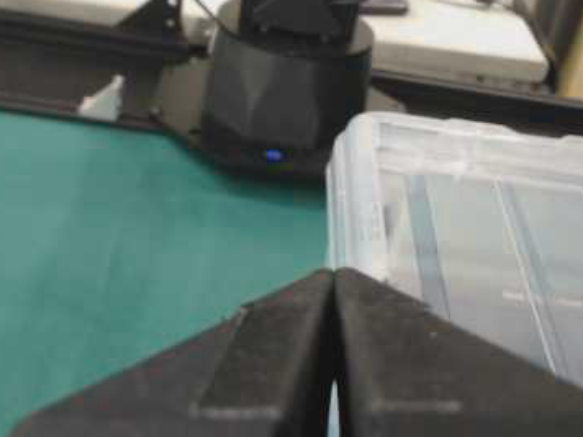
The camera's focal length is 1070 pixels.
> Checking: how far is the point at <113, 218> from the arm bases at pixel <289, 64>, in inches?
~6.9 inches
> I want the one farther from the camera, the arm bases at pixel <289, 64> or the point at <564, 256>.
the arm bases at pixel <289, 64>
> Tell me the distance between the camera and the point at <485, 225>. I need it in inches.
~20.0 inches
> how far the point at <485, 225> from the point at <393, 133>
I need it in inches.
~2.6 inches
